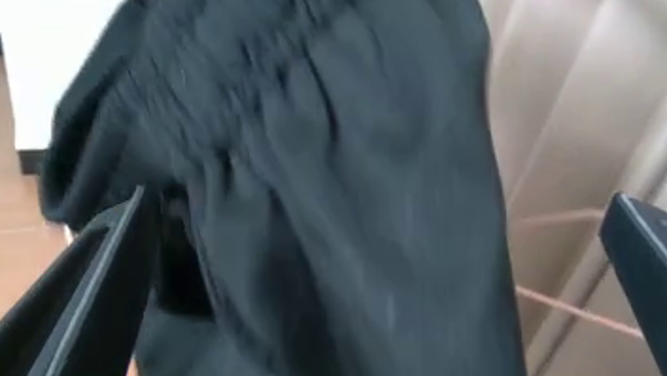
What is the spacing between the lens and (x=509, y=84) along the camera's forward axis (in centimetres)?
103.9

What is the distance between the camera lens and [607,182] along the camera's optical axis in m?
0.86

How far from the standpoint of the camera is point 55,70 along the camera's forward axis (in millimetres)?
1774

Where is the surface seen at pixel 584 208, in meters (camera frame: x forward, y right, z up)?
(0.904, 0.379, -0.032)

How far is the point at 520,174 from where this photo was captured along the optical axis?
1.03 metres

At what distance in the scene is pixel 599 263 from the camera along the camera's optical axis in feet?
2.85

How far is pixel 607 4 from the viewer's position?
0.83 meters

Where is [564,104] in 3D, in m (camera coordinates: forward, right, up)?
(0.922, 0.350, 0.124)

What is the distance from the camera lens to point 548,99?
956 millimetres

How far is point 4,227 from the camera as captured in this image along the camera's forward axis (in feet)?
5.35

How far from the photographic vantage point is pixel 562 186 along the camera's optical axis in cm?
94.1
